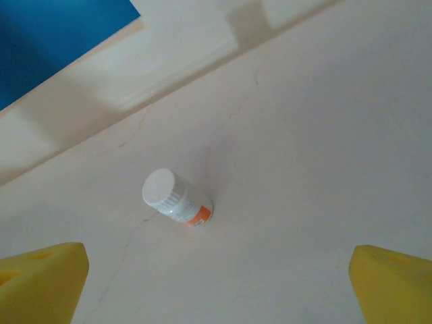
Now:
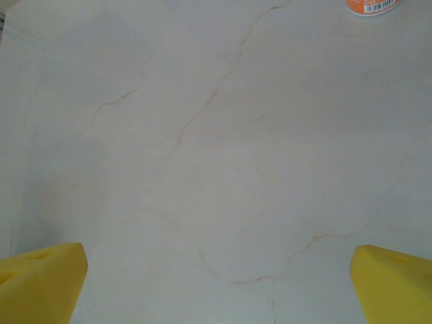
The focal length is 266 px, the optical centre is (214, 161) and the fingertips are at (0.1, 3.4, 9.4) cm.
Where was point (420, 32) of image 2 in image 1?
[224, 236]
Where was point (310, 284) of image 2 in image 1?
out of view
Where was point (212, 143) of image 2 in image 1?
out of view
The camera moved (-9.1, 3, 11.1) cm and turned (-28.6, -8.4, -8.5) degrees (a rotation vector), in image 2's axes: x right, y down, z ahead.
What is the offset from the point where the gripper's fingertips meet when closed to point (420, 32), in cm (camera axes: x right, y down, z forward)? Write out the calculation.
Same point in image 1: (224, 236)
Lens distortion: small
Without the rotation = (224, 236) rotated by (28.6, 8.4, 8.5) degrees = (263, 104)
Shift in x = 263 − 420 = -157 px
Pixels from centre = 263 − 214 = 49 px
Depth = (focal length × move right − pixels from centre × move ahead) ÷ shift = (266 × (-9.1) − 49 × 11.1) ÷ (-157) = (-2420.6 − 543.9) ÷ (-157) = -2964.5 ÷ (-157) = 18.9 cm
Right of the camera ≈ 14.8 cm
Down from the camera ≈ -9.3 cm
From the fingertips = (right, down, depth) − fingertips = (14.8, -9.3, 18.9) − (0.1, 3.4, 9.4) = (14.7, -12.7, 9.5) cm
Between the fingers? no
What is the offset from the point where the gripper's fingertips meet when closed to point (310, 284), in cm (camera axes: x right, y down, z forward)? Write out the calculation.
Same point in image 1: out of view, so can't triangulate
Estimated depth ≈ 19.9 cm
Right of the camera ≈ 7.3 cm
Down from the camera ≈ 9.3 cm
From the fingertips = (right, down, depth) − fingertips = (7.3, 9.3, 19.9) − (0.1, 3.4, 9.4) = (7.2, 5.9, 10.5) cm
Between the fingers? no
